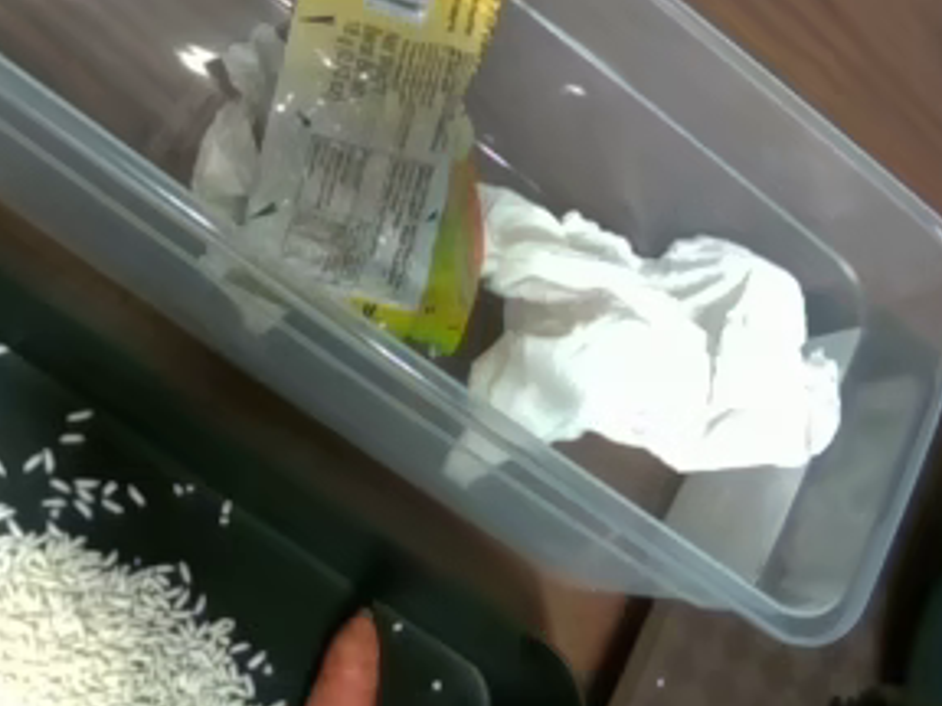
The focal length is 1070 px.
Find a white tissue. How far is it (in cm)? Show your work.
Pixel: (649, 354)
Edge pixels: (507, 310), (838, 388)
Span in pixels = √((838 − 507)² + (388 − 310)²) = 340 px
True span ≈ 9.8 cm
Depth = focal length × true span ÷ span in pixels = 1070 × 9.8 ÷ 340 = 30.8 cm
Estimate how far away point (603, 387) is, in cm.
30.6
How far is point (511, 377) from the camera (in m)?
0.306
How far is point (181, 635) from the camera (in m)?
0.304
